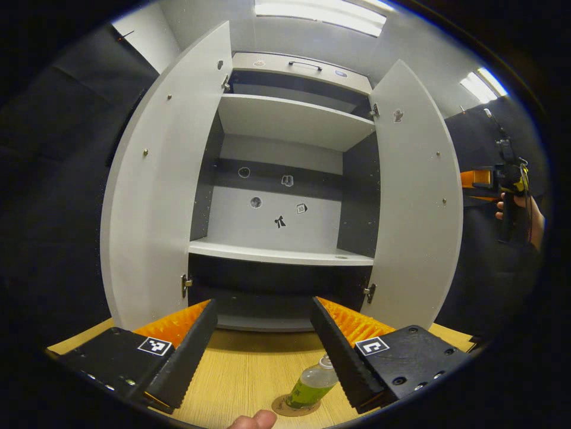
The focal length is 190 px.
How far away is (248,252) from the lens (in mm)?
421

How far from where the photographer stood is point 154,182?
0.19 m

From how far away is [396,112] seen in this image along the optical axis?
38.5cm

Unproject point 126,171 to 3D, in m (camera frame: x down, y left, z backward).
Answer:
(-0.047, 0.144, -0.127)

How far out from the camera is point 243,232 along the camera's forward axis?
0.68 meters

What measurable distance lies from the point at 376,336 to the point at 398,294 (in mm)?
360

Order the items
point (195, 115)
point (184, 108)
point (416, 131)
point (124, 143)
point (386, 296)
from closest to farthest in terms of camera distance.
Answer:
1. point (124, 143)
2. point (184, 108)
3. point (195, 115)
4. point (416, 131)
5. point (386, 296)

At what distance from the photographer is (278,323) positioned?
423mm

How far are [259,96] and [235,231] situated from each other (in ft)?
1.69

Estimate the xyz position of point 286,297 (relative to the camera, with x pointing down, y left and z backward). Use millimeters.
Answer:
(329, -8, -623)

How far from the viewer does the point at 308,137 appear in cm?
65.0

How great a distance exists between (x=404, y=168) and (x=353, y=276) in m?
0.39

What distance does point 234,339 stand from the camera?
0.46 metres

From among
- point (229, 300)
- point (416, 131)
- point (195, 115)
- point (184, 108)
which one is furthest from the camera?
point (229, 300)

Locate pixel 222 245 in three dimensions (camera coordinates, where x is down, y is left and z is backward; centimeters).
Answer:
(9.2, 16.4, -47.5)

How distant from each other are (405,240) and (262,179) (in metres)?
0.52

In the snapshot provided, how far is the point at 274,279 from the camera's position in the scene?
0.68m

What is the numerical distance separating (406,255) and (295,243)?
0.43 m

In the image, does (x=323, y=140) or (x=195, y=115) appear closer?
(x=195, y=115)

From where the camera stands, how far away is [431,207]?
0.30 m

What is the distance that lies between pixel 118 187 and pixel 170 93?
14.9cm

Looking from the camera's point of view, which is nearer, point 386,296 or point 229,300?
point 386,296

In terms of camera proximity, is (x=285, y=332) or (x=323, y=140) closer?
(x=285, y=332)
